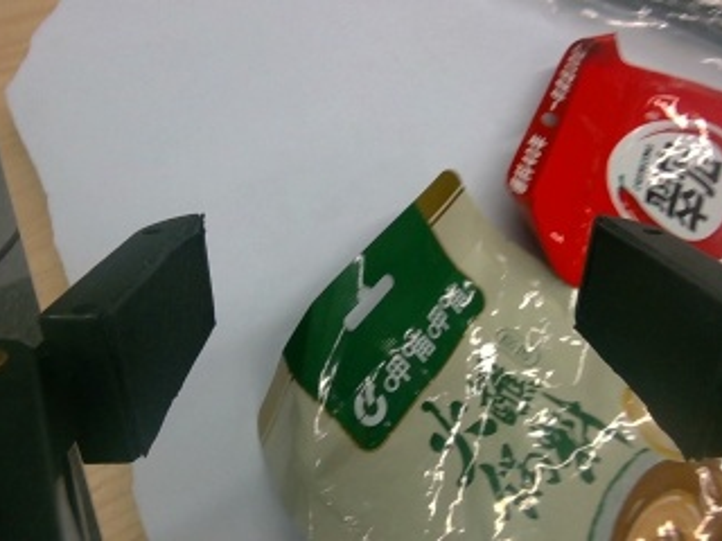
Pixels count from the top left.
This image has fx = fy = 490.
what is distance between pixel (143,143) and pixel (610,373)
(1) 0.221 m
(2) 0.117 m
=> (1)
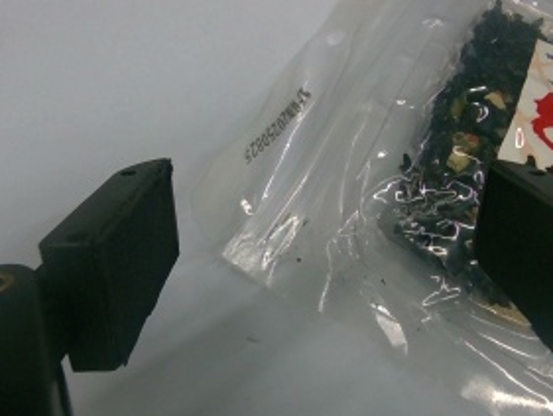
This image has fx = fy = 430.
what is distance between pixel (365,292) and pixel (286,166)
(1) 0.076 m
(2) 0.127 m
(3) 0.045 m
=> (3)
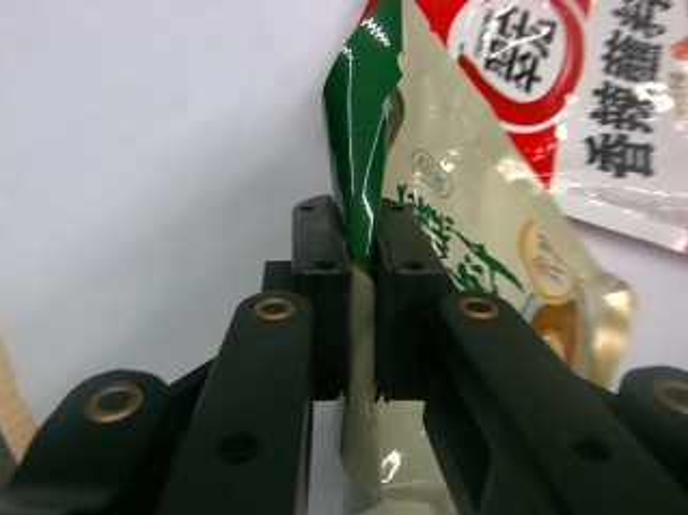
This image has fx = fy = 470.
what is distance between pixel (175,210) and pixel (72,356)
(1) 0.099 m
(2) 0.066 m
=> (2)
